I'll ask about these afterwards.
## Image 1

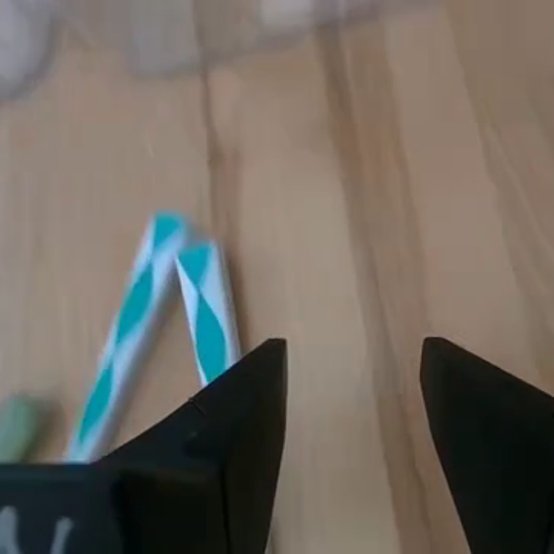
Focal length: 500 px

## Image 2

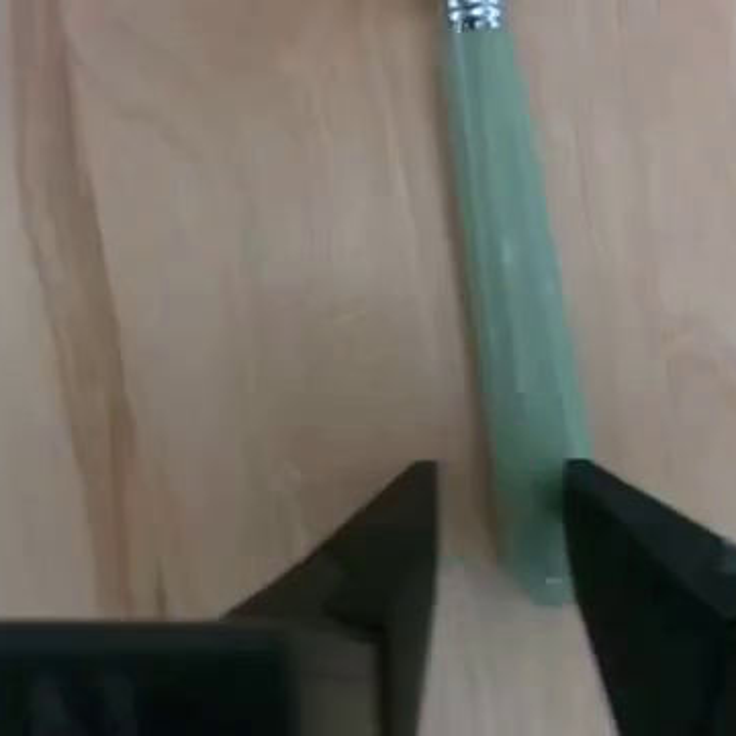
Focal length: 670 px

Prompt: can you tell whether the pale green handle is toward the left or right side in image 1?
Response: left

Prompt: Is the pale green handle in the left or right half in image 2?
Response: right

